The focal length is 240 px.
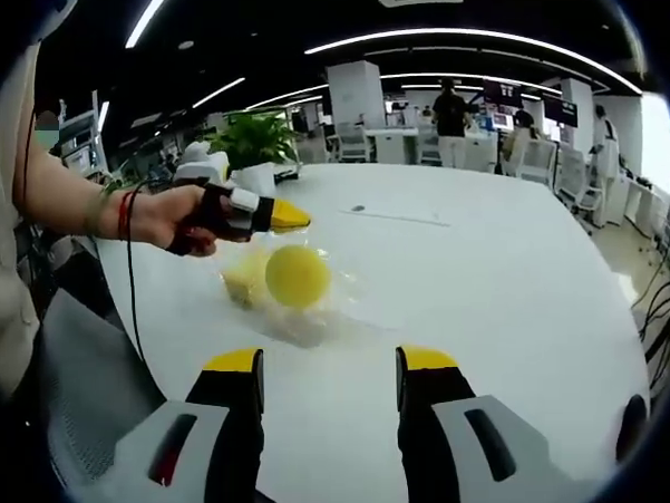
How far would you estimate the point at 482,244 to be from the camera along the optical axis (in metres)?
0.414

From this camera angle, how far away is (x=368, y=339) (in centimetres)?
27.9

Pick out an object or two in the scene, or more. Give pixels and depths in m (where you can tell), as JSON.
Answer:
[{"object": "clear wrapper", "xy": [306, 312]}, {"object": "yellow silicone block", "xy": [297, 274], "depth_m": 0.275}]

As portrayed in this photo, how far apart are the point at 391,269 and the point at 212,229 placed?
287 millimetres

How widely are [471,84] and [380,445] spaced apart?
22.448 feet

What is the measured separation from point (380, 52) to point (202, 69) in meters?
3.951

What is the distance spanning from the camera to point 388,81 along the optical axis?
4845 millimetres

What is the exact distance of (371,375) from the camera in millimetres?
235

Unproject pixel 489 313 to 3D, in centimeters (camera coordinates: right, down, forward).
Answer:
(21.9, 8.9, 27.2)

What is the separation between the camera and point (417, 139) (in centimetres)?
292.2

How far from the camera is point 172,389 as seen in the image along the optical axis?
8.55 inches

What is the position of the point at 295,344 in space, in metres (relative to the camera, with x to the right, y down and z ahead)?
(-0.050, 0.120, 0.285)

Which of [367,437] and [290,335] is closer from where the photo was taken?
[367,437]

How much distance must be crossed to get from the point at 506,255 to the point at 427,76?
6476mm

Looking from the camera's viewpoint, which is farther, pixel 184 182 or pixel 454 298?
pixel 454 298

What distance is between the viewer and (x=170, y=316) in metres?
0.344

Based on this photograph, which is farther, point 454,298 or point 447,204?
point 447,204

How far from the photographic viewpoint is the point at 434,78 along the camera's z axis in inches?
175.41
